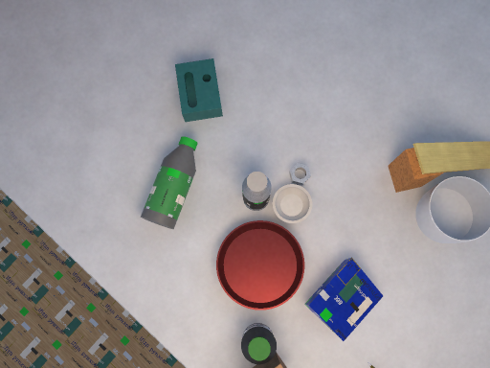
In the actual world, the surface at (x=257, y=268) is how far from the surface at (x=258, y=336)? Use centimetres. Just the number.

16

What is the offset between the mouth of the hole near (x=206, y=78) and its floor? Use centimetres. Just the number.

2

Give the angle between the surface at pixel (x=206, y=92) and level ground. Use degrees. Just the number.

0

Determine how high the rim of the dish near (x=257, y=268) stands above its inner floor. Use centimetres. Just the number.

2

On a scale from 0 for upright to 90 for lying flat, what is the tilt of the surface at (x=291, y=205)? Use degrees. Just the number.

90

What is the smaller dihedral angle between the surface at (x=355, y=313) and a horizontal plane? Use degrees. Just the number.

37

